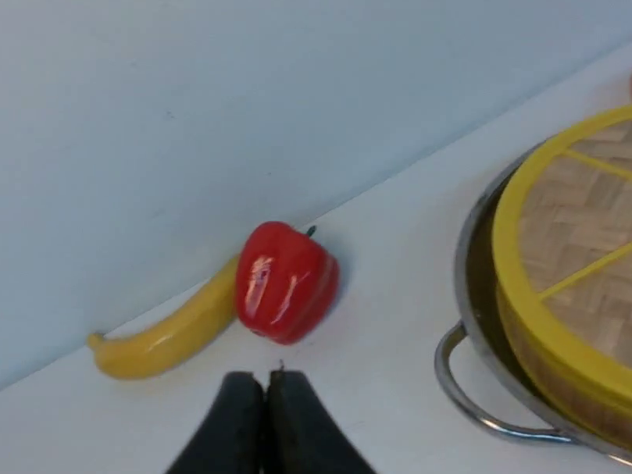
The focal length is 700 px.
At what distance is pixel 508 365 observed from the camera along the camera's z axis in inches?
16.51

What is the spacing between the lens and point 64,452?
53.6 centimetres

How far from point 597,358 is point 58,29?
1.221 feet

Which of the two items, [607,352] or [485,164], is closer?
[607,352]

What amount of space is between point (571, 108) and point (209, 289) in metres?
0.350

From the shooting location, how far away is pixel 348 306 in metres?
0.548

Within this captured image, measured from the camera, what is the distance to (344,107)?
57.5 cm

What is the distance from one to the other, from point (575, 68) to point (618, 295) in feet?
1.085

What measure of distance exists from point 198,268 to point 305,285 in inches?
5.22

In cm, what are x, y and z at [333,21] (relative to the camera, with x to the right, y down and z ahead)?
(1.2, -15.9, 52.9)

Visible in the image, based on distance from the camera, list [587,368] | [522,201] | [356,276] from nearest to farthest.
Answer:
[587,368] < [522,201] < [356,276]

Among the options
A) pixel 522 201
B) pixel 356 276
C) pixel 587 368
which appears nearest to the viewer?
pixel 587 368

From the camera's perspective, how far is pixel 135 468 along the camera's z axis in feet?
1.666

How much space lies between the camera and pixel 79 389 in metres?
0.573

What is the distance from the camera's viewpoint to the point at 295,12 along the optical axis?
0.511 meters

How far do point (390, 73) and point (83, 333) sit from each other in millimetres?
337

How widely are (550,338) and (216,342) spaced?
27.0 cm

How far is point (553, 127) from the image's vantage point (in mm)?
625

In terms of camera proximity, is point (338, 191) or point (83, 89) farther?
point (338, 191)

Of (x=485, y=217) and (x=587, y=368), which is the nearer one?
(x=587, y=368)

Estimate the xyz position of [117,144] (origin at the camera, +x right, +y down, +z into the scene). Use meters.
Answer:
(-0.145, -0.068, 0.506)

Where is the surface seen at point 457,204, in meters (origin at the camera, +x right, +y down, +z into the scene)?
(0.113, -0.026, 0.584)

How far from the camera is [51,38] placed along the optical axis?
0.446 m
